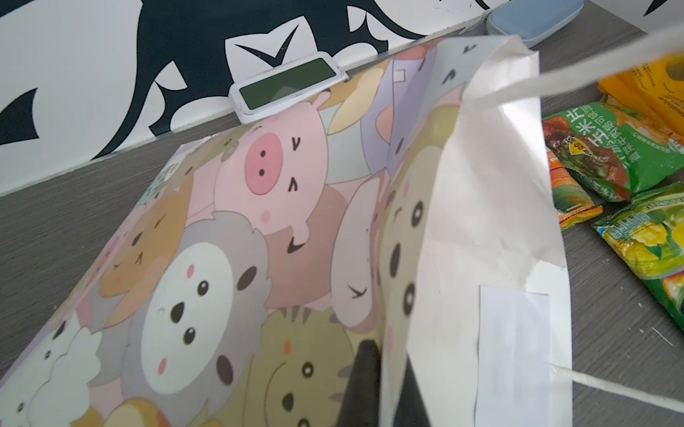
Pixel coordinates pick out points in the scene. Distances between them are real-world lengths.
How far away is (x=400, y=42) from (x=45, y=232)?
1.654 ft

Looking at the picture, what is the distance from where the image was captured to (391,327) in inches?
3.37

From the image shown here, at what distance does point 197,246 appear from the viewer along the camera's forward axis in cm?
17.5

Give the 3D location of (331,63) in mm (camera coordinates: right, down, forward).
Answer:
(-11, -178, 400)

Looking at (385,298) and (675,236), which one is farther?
(675,236)

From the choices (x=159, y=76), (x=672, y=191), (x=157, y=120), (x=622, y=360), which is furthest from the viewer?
(x=157, y=120)

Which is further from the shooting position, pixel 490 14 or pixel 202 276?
pixel 490 14

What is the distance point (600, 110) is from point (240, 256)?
0.406m

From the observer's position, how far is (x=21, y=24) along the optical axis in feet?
1.075

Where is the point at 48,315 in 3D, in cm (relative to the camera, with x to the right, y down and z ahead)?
(-25.4, 8.1, 33.0)

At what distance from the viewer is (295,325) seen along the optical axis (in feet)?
0.415

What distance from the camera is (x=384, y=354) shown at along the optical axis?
87mm

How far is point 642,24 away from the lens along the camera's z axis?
0.496 meters

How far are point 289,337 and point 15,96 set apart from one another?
0.432m

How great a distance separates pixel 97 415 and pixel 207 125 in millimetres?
336

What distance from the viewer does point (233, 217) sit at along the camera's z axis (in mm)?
170

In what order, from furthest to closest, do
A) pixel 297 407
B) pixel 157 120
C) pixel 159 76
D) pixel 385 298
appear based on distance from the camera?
pixel 157 120 > pixel 159 76 > pixel 297 407 > pixel 385 298

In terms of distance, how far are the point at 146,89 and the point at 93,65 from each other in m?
0.052

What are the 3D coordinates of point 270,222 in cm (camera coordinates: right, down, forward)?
(-3.2, 0.3, 15.7)

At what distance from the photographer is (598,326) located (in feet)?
0.890

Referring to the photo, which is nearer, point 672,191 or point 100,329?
point 100,329

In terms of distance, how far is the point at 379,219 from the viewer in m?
0.111

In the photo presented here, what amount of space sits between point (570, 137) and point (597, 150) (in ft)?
0.099
